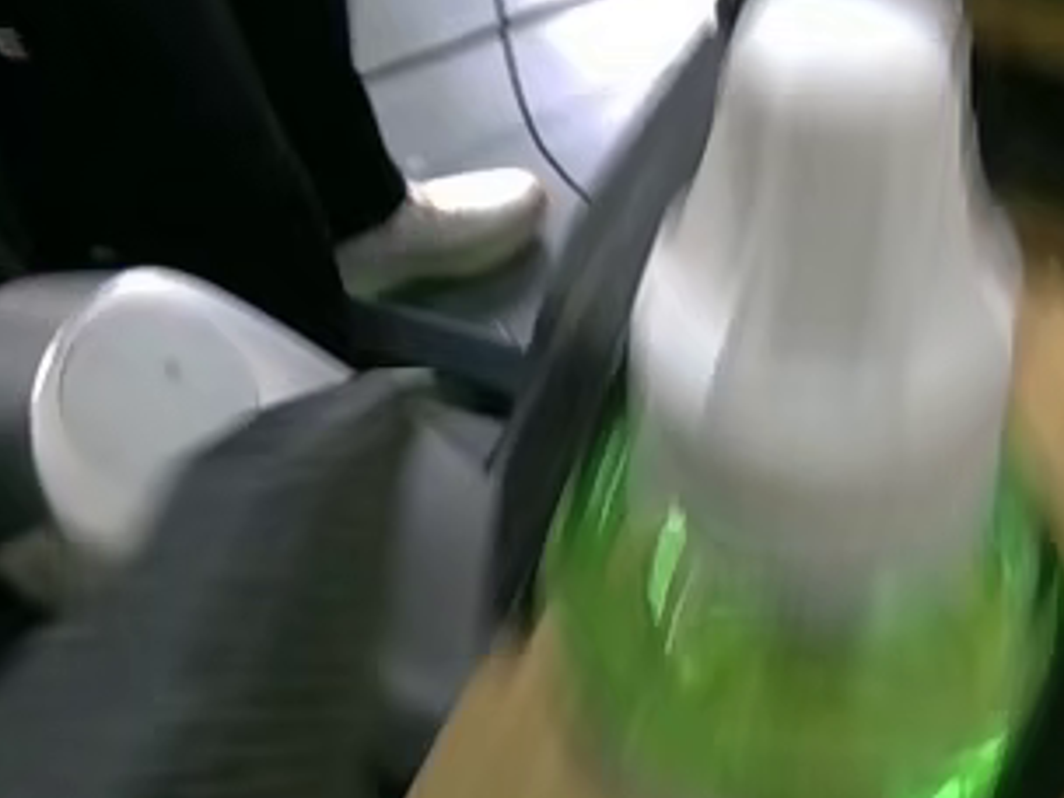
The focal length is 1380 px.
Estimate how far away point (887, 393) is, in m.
0.09
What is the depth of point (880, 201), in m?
0.09
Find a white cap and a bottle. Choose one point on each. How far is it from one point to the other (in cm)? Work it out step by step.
White cap: at (827, 299), depth ≈ 8.9 cm
Bottle: at (803, 575), depth ≈ 10.3 cm
Gap across the image ≈ 2.1 cm
Depth gap = 10.3 - 8.9 = 1.4 cm
Straight-line distance = √(gap across the image² + depth gap²) = √(2.1² + 1.4²) = 2.5 cm
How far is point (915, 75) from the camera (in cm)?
8.4
